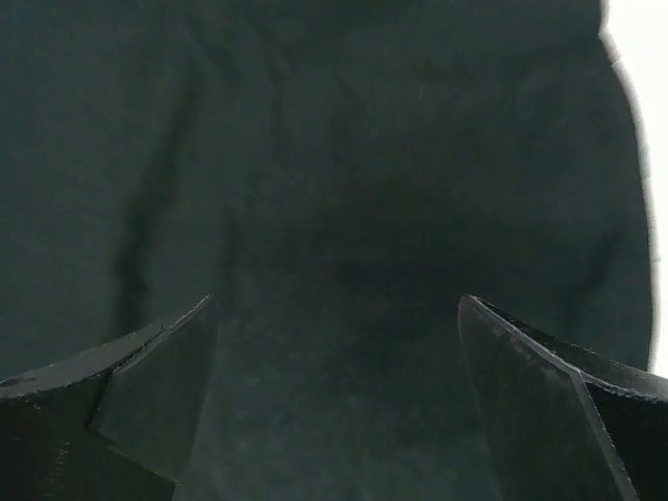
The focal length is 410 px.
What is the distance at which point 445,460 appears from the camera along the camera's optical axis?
20.7cm

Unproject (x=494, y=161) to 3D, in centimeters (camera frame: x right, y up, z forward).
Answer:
(6.2, 3.9, 16.8)

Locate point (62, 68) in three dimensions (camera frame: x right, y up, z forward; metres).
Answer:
(-0.136, 0.091, 0.196)

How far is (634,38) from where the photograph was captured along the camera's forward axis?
0.482 ft

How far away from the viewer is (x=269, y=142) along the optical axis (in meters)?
0.185

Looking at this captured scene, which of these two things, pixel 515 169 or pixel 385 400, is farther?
pixel 385 400

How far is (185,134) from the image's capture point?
0.630 ft

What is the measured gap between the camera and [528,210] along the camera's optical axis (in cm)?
17.0

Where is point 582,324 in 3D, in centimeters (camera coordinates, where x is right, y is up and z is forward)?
(10.5, -2.9, 17.7)

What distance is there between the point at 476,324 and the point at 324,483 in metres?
0.149

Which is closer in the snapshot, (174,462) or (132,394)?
(132,394)

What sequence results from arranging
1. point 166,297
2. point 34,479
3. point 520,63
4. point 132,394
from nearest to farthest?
point 34,479 → point 132,394 → point 520,63 → point 166,297

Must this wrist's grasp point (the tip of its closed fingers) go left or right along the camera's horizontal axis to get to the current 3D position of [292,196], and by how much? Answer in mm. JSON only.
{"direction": "left", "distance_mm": 21}

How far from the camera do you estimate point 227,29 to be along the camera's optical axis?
17.6 centimetres

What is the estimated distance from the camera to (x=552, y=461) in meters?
0.084

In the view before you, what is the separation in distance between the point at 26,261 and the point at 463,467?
26.2 cm

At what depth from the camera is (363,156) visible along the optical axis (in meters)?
0.178

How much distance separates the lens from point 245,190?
0.633 ft

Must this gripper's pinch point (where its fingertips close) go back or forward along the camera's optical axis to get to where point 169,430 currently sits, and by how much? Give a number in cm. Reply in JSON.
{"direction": "back", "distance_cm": 4.2}

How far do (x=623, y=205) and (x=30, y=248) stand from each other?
294 mm

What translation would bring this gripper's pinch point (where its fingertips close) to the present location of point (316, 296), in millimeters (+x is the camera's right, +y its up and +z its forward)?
(-11, -1, 50)

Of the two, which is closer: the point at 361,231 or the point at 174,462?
the point at 174,462

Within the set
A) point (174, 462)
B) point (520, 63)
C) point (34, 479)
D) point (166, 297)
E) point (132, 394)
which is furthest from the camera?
point (166, 297)

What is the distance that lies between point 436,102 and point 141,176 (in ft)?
0.473

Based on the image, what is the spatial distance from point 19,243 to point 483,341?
0.249 metres

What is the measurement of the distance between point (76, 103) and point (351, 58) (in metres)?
0.138

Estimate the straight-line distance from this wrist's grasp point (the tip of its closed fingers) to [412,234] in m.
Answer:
0.054
